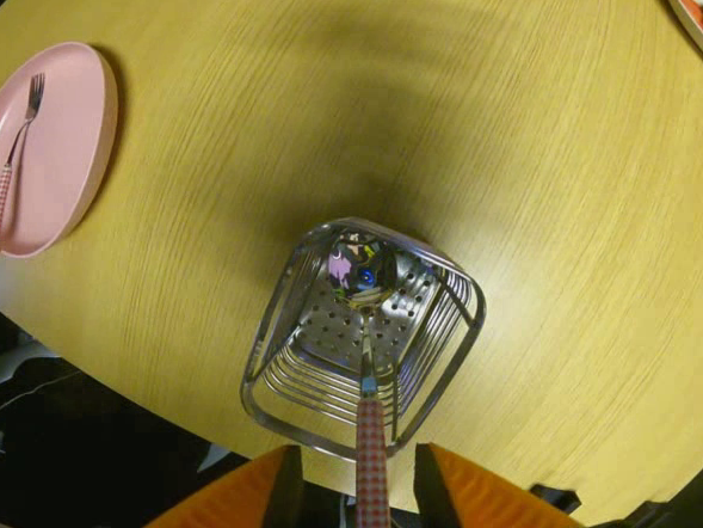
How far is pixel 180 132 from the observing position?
24.4cm

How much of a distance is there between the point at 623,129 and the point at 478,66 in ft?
0.361

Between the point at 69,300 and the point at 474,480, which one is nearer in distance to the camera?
the point at 474,480

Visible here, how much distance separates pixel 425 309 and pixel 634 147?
7.80 inches

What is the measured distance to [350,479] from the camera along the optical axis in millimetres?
279

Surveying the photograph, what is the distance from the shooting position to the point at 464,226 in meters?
0.232

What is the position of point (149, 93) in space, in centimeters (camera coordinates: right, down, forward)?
(-15.1, -15.2, 24.1)

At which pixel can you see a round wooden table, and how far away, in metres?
(542, 218), 0.224 metres

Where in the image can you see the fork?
(8, 166)

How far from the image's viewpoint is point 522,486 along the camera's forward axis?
0.259 meters

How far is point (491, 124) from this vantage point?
0.220 meters

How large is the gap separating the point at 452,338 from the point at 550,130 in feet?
0.553

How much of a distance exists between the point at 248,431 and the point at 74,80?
1.241ft

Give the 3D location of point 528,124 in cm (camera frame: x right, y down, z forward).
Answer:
(11.0, -10.4, 21.6)

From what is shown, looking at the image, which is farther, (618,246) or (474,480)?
(618,246)

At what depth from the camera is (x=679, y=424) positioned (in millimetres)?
230

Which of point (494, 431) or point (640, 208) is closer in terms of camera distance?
point (640, 208)

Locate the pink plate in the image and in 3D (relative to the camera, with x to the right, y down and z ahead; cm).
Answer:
[69,146], at (-23.1, -11.9, 24.8)

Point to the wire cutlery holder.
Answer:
[302,337]

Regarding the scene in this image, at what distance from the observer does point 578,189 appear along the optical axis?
0.218m

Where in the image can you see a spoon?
(371, 504)

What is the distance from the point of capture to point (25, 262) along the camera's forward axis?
278 millimetres
